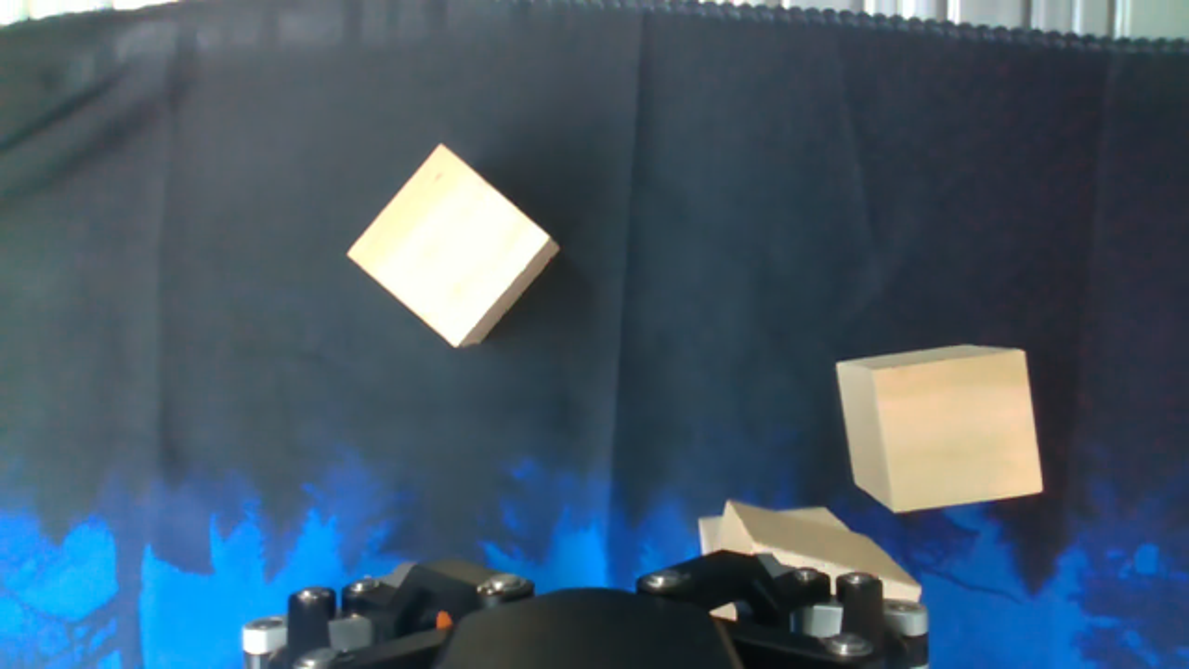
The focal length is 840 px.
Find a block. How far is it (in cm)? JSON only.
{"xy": [452, 248], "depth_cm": 34.4}
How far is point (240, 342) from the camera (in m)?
0.405
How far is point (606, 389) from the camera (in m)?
0.402
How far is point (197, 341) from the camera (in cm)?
40.5
